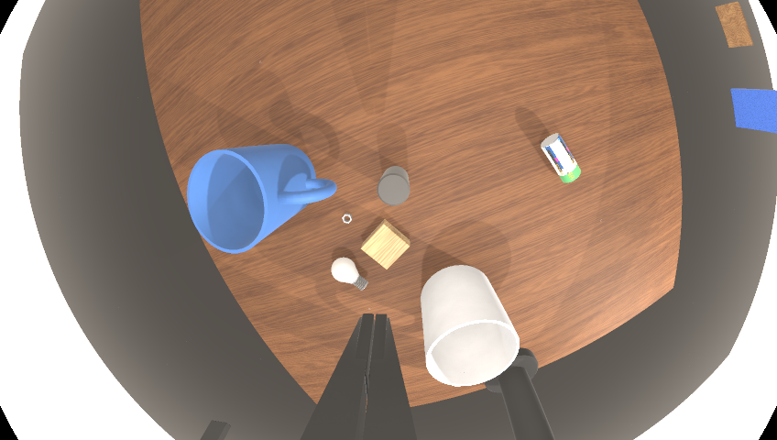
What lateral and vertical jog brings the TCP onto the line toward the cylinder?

0.9 centimeters to the right, 5.7 centimeters up

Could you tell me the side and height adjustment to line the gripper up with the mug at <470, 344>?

10.0 centimeters to the right, 12.7 centimeters down

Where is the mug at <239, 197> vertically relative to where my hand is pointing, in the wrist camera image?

4.4 centimeters up

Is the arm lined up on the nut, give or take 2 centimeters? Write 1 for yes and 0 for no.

0

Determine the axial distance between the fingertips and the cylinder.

10.4 centimeters

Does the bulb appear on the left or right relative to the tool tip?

left

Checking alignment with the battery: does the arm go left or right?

right

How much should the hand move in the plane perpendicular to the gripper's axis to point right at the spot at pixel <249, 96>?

15.6 centimeters to the left, 15.7 centimeters up

